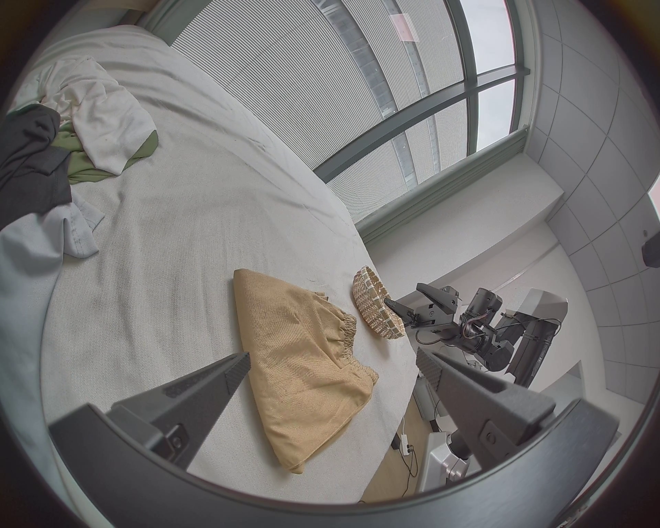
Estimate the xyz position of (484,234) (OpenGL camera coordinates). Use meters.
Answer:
(1.698, 0.321, -1.554)

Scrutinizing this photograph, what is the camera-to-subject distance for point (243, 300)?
0.205 m

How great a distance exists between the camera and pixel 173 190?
0.197 meters

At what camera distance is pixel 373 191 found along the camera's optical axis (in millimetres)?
1613

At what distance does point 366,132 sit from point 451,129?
2.817ft

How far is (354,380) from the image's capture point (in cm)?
25.9

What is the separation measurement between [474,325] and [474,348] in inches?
1.87

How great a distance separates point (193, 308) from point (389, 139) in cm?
153.1

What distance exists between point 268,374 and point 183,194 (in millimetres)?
276

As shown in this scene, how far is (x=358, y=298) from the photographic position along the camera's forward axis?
529 mm

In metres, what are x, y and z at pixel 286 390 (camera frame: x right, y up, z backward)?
(-0.048, -0.141, -0.170)

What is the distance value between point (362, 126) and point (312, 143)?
1.346 ft

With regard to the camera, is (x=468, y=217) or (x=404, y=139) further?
(x=468, y=217)

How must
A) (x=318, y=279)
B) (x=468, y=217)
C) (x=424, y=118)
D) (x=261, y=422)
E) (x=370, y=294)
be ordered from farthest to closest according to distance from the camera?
(x=468, y=217) > (x=424, y=118) > (x=370, y=294) > (x=318, y=279) > (x=261, y=422)

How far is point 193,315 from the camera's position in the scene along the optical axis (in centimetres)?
16.2

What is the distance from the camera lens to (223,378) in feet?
0.210

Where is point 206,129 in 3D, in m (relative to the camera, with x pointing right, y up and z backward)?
(-0.297, 0.326, -0.313)

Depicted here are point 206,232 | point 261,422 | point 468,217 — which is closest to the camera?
point 261,422

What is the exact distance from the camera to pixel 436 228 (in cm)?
182.4

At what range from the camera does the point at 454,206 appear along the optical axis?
1752 millimetres

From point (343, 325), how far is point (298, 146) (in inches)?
50.51

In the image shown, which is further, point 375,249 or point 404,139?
point 375,249

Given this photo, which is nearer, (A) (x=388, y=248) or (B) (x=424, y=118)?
(B) (x=424, y=118)
